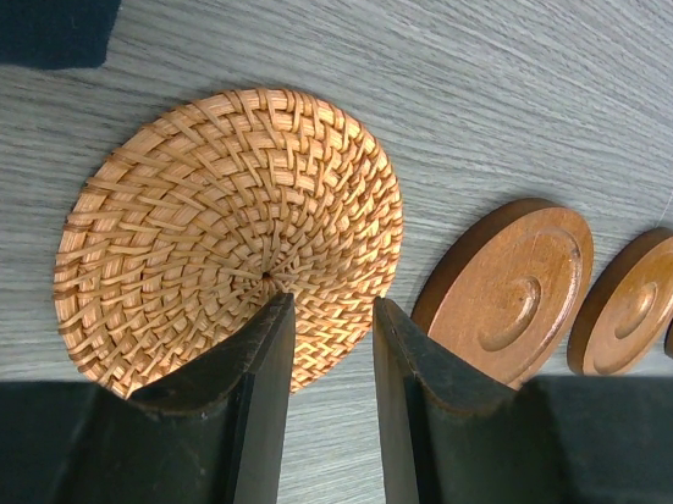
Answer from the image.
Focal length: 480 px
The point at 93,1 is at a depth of 7.9 cm.
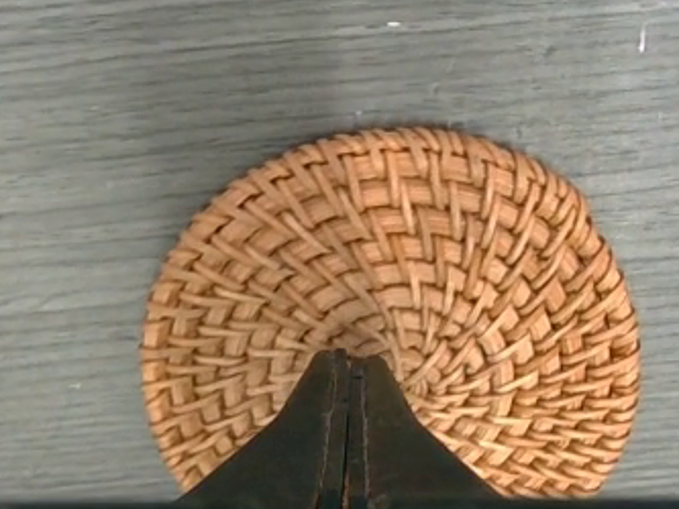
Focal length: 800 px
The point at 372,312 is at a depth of 14.8 cm.
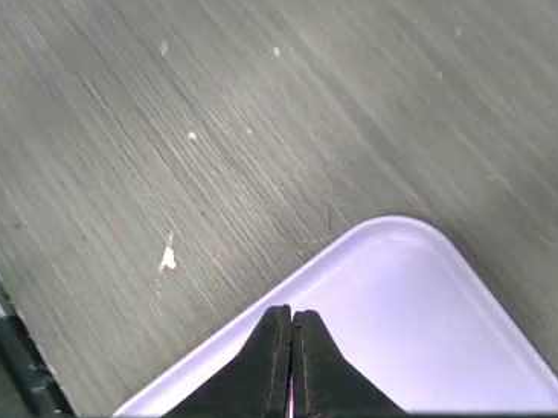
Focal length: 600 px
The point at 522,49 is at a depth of 28.9 cm.
